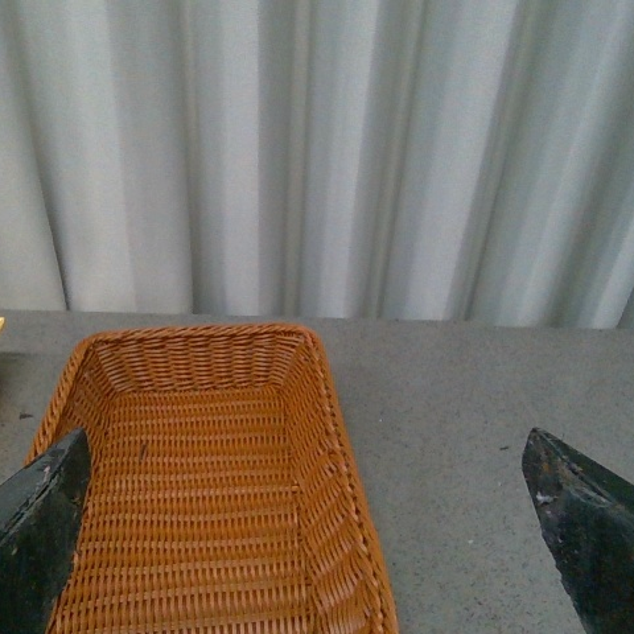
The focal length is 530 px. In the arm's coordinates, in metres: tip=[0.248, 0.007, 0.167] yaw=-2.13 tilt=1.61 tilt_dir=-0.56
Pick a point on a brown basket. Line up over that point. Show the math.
Brown basket: at (201, 476)
Where the gripper would land: below the picture
Error right in the picture ≈ -0.058 m
Error up in the picture ≈ 0.259 m
Picture right, in the arm's axes = (cos(yaw), sin(yaw)) = (cos(-2.13), sin(-2.13)) = (-0.531, -0.848)
Picture up, in the arm's axes = (-sin(yaw), cos(yaw)) = (0.848, -0.531)
Move = error right × picture right + error up × picture up = -0.058 × (-0.531, -0.848) + 0.259 × (0.848, -0.531) = (0.250, -0.088) m
Target = tip + move = (0.248, 0.007) + (0.250, -0.088) = (0.498, -0.081) m
Distance to move = √(0.250² + (-0.088)²) = 0.265 m
Lined up to begin with (within 0.02 m)? 0.265 ≥ 0.02, so no
